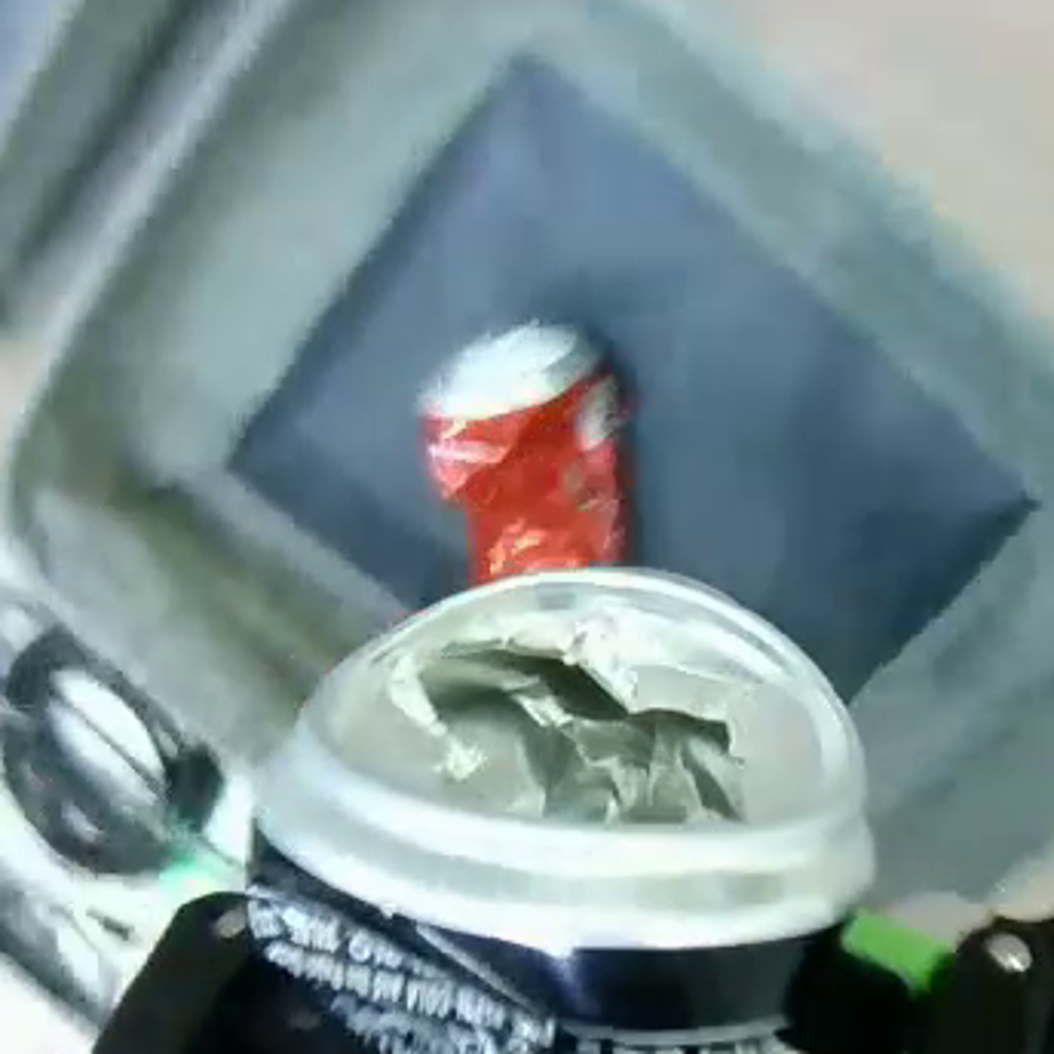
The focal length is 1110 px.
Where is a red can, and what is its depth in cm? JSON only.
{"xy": [528, 461], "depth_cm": 28.8}
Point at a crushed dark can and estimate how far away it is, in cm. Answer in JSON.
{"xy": [559, 837], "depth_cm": 9.6}
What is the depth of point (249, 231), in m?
0.304
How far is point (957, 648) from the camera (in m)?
0.335
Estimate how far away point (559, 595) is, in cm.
11.6
